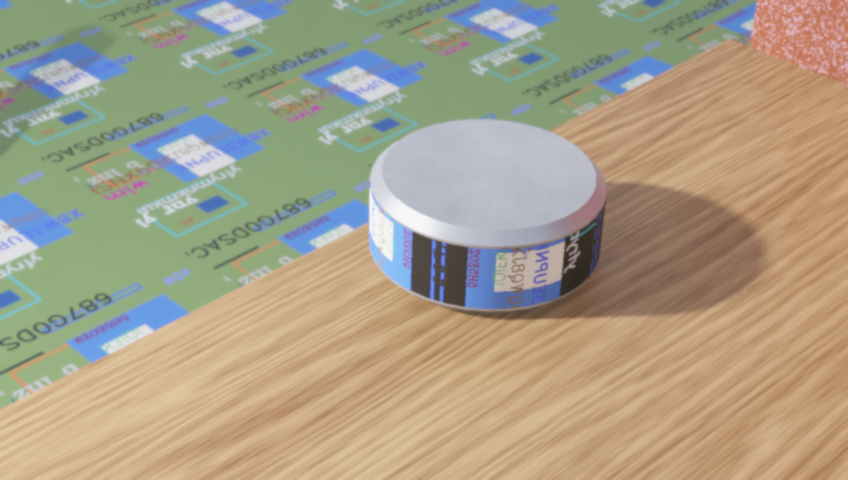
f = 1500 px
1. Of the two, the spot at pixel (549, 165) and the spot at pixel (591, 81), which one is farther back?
spot at pixel (591, 81)
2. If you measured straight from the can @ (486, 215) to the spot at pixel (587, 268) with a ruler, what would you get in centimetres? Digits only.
4.6
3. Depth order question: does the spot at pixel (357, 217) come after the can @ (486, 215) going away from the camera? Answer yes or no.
yes
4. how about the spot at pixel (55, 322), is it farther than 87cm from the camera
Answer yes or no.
yes
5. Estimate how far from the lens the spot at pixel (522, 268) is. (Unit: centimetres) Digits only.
50.9
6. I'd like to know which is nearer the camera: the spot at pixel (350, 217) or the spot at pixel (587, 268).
spot at pixel (587, 268)
